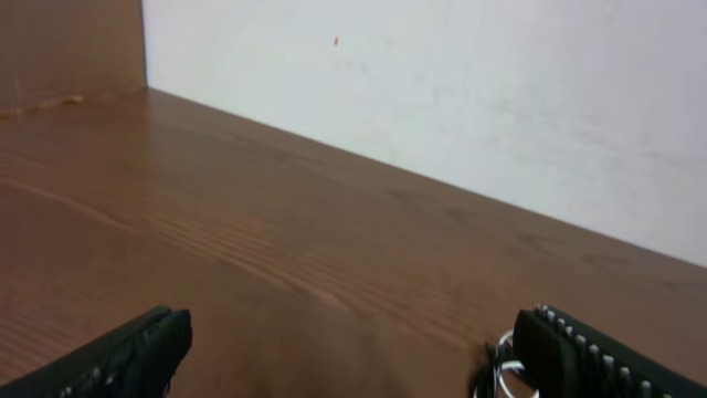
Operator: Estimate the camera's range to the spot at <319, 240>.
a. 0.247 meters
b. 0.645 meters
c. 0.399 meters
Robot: c
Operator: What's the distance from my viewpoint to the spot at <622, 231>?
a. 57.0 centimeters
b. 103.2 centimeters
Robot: a
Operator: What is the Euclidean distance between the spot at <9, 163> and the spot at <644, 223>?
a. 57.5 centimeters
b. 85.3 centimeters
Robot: b
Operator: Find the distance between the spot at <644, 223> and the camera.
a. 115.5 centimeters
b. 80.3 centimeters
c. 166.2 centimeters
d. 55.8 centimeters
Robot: d
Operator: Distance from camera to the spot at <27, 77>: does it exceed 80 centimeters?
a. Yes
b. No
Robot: b
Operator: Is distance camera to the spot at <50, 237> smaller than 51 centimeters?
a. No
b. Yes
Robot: b
